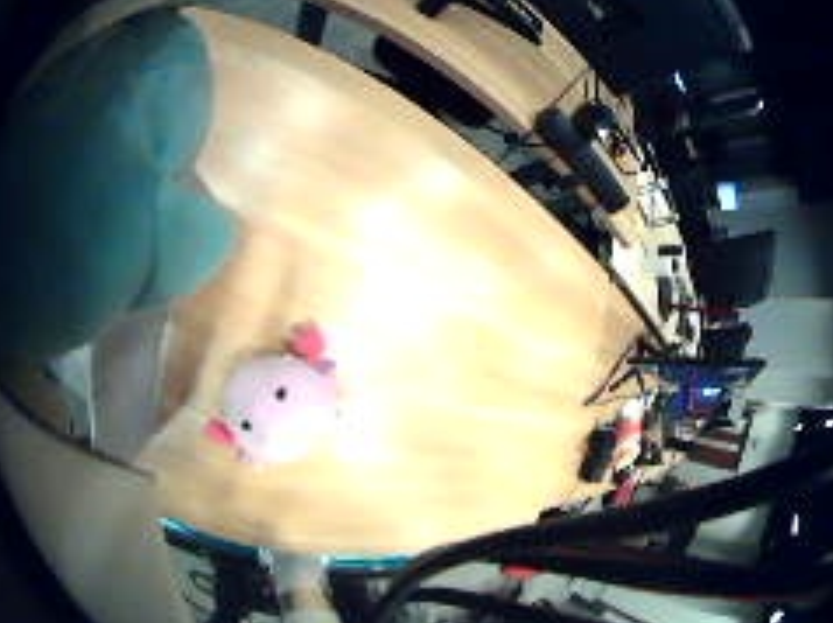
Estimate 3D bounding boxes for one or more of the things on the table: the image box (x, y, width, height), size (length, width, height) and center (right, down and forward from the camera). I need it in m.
1. pink plush toy: [206, 322, 134, 144], [0.188, 0.103, 0.094], [-0.166, 0.104, 0.269] m

